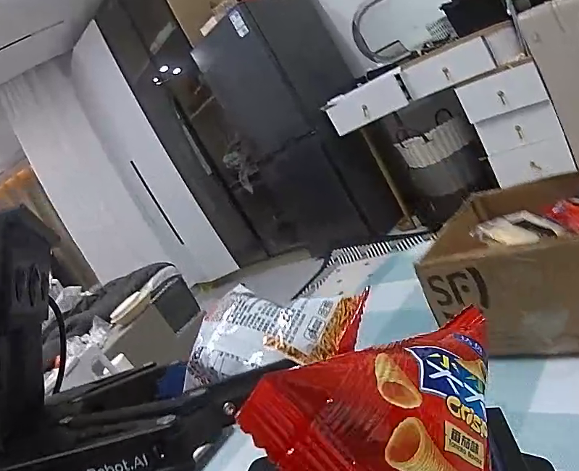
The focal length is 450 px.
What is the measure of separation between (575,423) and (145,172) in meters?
4.029

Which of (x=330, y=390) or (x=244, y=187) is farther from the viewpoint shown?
(x=244, y=187)

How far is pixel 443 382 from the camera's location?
95 mm

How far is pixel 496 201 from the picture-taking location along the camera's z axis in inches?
18.87

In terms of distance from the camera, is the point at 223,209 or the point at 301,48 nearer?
the point at 301,48

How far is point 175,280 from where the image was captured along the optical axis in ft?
7.514

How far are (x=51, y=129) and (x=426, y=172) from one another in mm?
3550

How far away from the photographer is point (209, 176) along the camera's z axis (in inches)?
135.16

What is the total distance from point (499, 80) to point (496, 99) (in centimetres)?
9.3

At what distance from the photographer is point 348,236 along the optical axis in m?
2.763

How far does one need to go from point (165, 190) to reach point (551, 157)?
10.147ft

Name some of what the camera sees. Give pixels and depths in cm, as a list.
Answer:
- red corn-snack bag (409,448): 8.0 cm

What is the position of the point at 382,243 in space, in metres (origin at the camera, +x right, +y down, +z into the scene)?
(0.526, 0.045, 2.476)

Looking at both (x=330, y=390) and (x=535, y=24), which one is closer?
(x=330, y=390)

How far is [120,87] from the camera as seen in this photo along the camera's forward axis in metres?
3.569

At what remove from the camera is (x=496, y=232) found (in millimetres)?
389

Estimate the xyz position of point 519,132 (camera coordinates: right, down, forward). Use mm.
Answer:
(1013, -507, 1810)

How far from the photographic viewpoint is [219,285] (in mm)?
3978
